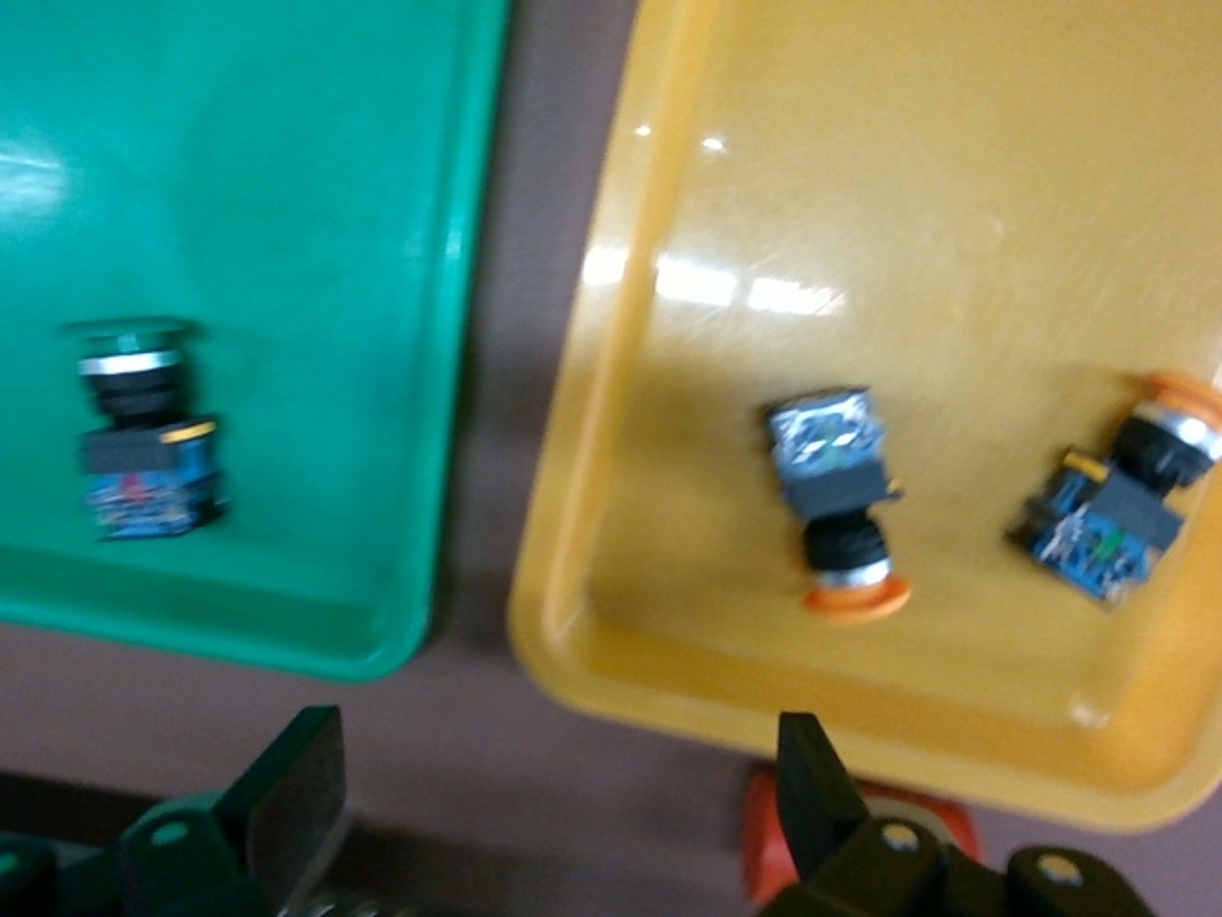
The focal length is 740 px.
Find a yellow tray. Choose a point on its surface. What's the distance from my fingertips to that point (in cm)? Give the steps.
Where the fingertips would meet: pixel (567, 730), depth: about 16.4 cm
Yellow tray: pixel (944, 205), depth: about 25.8 cm
Ahead = object depth - fingertip depth = 25.8 - 16.4 = 9.4 cm
Right of the fingertips: about 12.6 cm
Down from the fingertips: about -15.0 cm
Straight-line distance = sqrt(ahead^2 + right^2 + down^2) = sqrt(9.4^2 + 12.6^2 + (-15.0)^2) = 21.7 cm
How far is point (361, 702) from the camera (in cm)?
30.3
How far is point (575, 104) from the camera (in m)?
0.258
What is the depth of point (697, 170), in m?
0.259
